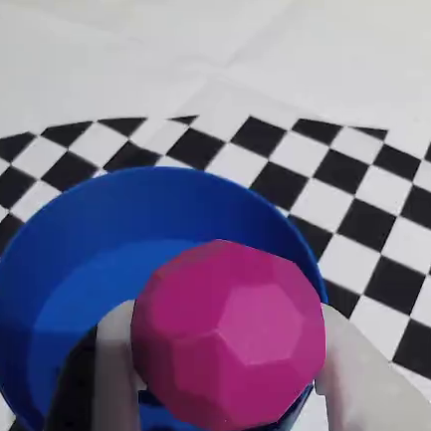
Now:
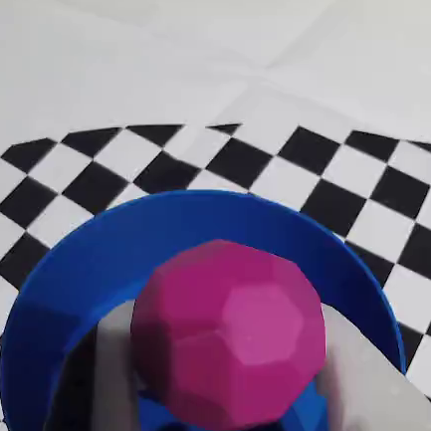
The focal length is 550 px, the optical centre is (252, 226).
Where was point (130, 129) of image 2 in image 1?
[101, 123]
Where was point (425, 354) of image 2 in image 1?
[362, 313]
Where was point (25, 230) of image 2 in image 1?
[9, 211]
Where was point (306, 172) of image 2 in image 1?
[255, 156]
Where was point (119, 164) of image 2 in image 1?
[91, 153]
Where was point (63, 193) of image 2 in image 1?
[42, 179]
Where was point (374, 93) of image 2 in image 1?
[322, 85]
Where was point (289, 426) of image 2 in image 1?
hidden
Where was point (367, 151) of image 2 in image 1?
[312, 136]
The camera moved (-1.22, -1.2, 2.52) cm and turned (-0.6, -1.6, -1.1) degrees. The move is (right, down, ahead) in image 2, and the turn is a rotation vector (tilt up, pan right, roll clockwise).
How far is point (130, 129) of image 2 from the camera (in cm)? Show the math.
Same point in image 1: (101, 123)
Lens distortion: too large to triangulate
Depth ≈ 22.2 cm
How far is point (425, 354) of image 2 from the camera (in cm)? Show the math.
Same point in image 1: (362, 313)
Lens distortion: too large to triangulate
Depth ≈ 16.7 cm
